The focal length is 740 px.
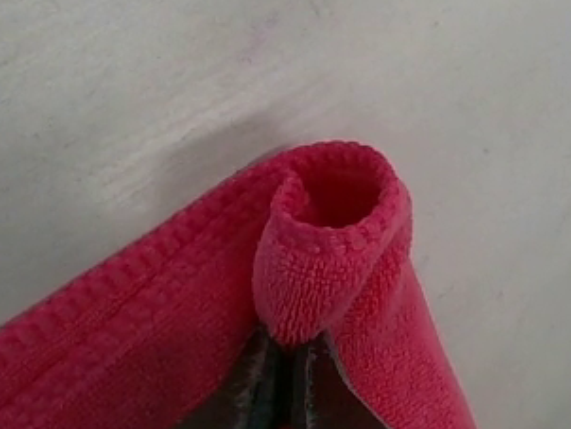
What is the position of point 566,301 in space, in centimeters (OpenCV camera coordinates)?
(8.5, 2.6, 21.7)

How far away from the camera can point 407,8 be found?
0.165 m

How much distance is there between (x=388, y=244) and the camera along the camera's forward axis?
5.92 inches

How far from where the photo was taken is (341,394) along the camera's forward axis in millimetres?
104

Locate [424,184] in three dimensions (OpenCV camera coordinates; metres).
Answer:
(0.034, -0.007, 0.179)

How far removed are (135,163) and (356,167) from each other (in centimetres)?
4.5

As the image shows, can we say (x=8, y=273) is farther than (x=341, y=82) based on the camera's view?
No

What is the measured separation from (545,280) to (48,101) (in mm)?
146

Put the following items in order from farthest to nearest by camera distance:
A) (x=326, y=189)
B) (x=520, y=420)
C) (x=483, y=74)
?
(x=520, y=420) → (x=483, y=74) → (x=326, y=189)

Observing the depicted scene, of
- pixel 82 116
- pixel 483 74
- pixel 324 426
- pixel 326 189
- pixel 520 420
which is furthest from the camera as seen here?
pixel 520 420

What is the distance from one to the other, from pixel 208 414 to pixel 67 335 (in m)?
0.054

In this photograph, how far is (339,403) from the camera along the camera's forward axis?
0.101 m

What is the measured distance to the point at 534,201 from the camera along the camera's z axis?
20.0 centimetres

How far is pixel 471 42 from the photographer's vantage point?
0.578 feet

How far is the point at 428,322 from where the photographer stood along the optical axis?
6.83 inches

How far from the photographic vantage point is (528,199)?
0.198 metres

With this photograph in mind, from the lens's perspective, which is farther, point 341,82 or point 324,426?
point 341,82

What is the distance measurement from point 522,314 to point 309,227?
96 millimetres

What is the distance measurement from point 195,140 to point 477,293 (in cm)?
9.3

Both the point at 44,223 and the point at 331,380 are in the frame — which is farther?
the point at 44,223

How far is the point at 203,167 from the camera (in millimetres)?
150

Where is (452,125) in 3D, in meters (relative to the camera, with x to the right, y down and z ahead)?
(0.041, -0.022, 0.179)

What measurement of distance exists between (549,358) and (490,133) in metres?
0.077
